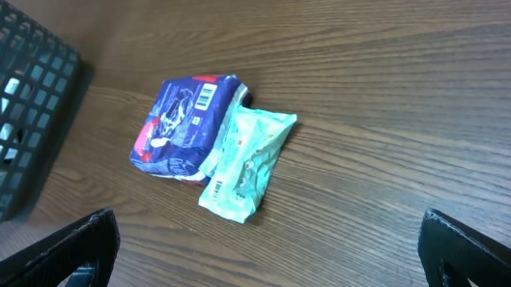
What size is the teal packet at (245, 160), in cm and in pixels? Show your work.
Actual size ≈ 12.1 cm
Opposite edges: (222, 215), (267, 112)
Apparent size = √((267 - 222)² + (215 - 112)²) = 112 px
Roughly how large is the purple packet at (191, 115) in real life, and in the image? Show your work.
Actual size ≈ 13.0 cm
Opposite edges: (165, 177), (209, 75)
Apparent size = √((209 - 165)² + (177 - 75)²) = 111 px
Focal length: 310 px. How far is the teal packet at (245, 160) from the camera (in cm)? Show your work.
Distance = focal length × actual size / apparent size = 310 × 12.1 / 112 = 33.5 cm
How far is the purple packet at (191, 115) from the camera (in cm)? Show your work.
Distance = focal length × actual size / apparent size = 310 × 13.0 / 111 = 36.3 cm
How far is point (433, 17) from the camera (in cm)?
32.6
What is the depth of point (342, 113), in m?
0.335
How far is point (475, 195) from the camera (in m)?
0.249
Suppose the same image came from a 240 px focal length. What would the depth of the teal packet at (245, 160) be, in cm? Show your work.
Distance = focal length × actual size / apparent size = 240 × 12.1 / 112 = 25.9 cm
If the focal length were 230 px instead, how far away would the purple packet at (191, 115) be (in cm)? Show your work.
Distance = focal length × actual size / apparent size = 230 × 13.0 / 111 = 26.9 cm
